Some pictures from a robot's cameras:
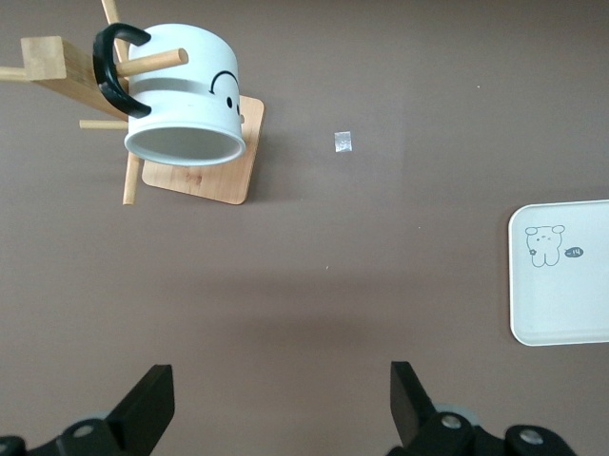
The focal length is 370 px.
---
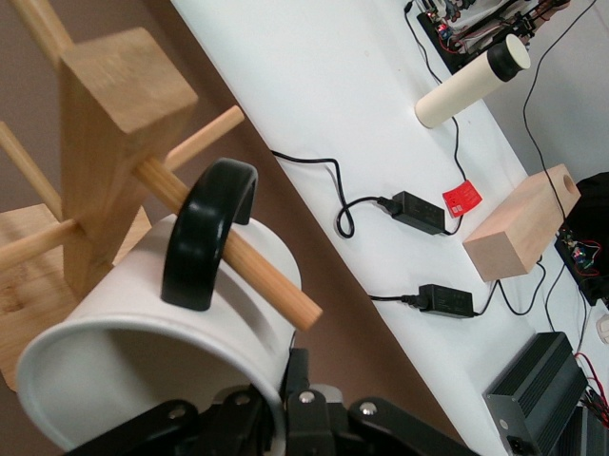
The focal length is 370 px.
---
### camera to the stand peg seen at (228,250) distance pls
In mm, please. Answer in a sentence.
It's roughly 111 millimeters from the lens.

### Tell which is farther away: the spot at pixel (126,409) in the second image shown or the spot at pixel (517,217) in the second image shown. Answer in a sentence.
The farther one is the spot at pixel (517,217) in the second image shown.

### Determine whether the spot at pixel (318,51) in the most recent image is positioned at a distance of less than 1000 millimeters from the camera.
Yes

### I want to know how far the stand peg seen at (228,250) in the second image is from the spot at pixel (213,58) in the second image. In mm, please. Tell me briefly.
About 521 millimeters apart.

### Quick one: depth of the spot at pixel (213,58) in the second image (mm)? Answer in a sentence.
It's about 545 millimeters away.

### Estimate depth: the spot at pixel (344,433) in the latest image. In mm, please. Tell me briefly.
About 108 millimeters from the camera.

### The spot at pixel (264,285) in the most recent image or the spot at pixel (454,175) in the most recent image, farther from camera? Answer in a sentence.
The farther one is the spot at pixel (454,175) in the most recent image.

